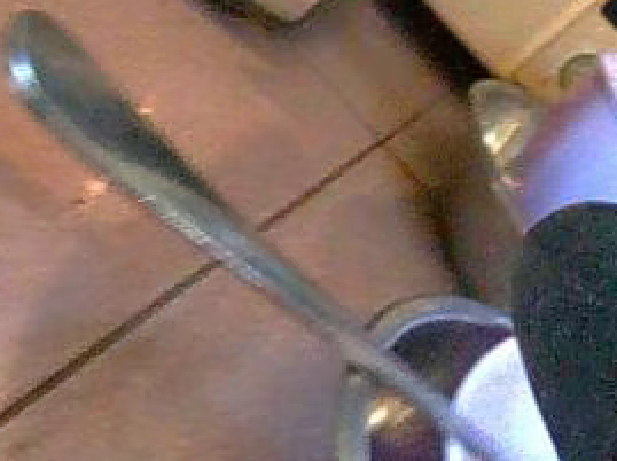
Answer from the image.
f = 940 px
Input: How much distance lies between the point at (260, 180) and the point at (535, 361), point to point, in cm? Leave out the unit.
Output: 15.1
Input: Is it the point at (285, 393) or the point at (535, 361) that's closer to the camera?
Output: point at (535, 361)
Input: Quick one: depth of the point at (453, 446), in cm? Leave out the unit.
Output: 15.3
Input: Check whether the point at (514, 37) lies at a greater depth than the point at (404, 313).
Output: yes
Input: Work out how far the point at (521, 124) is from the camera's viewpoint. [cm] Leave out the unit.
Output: 29.8
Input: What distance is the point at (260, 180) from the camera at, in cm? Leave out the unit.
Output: 24.5
